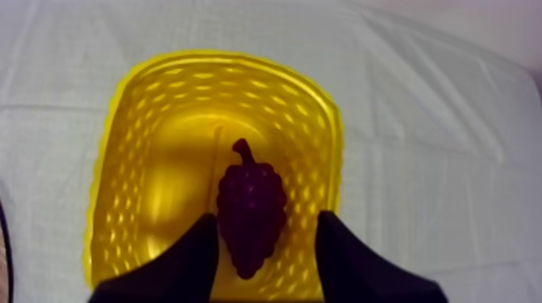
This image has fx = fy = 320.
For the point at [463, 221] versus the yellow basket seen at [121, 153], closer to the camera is the yellow basket seen at [121, 153].
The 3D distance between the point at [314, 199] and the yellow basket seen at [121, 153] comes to 16 centimetres.
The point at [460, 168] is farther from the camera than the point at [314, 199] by 13 centimetres.
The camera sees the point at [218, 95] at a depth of 29 centimetres.
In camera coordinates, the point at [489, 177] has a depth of 40 centimetres.
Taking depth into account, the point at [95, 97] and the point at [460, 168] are 47 centimetres apart.
